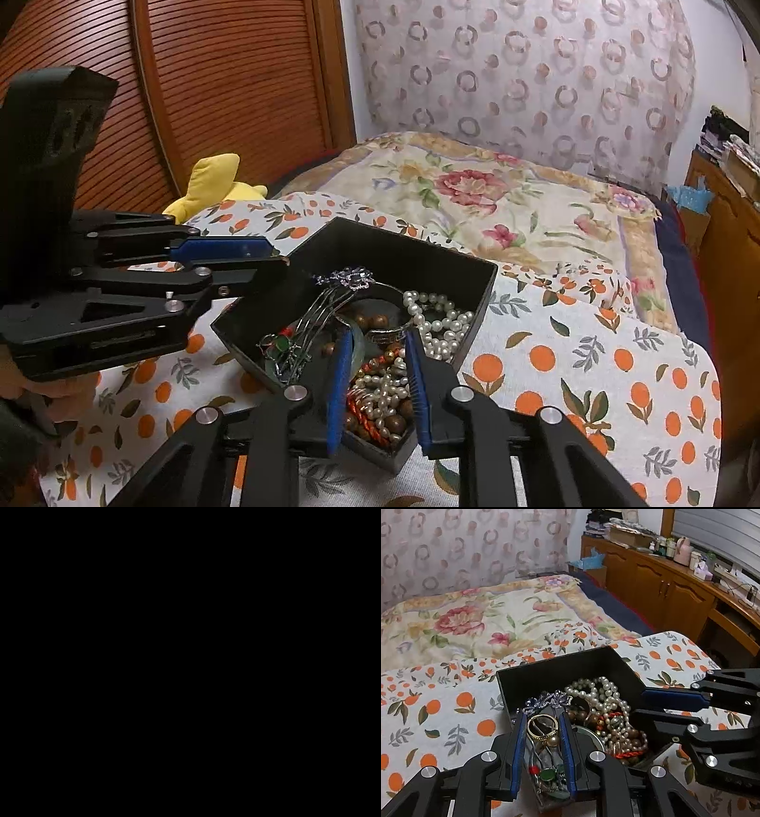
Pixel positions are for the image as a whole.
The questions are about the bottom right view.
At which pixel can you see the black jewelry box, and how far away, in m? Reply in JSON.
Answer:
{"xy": [511, 690], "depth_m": 0.191}

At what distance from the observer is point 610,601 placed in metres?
1.089

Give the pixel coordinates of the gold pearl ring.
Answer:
(543, 729)

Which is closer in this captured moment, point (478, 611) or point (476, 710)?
point (476, 710)

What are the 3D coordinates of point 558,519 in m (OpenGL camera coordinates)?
(-0.068, 1.419, -1.610)

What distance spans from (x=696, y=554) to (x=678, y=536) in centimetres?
39.5

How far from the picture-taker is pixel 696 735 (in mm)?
99

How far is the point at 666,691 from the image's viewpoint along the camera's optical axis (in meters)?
0.147

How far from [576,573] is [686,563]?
3.037 ft

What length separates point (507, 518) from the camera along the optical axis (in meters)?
1.416

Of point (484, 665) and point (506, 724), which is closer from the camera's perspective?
point (506, 724)

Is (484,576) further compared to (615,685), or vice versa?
(484,576)

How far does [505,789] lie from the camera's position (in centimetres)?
6.2

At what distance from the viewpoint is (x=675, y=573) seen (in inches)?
46.00

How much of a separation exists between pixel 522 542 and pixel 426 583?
99.9cm

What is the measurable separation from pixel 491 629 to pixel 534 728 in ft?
2.399

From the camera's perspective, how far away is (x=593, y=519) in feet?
5.592

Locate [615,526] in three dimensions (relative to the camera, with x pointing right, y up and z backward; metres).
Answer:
(0.434, 1.181, -1.420)

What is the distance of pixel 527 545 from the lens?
1.680 m
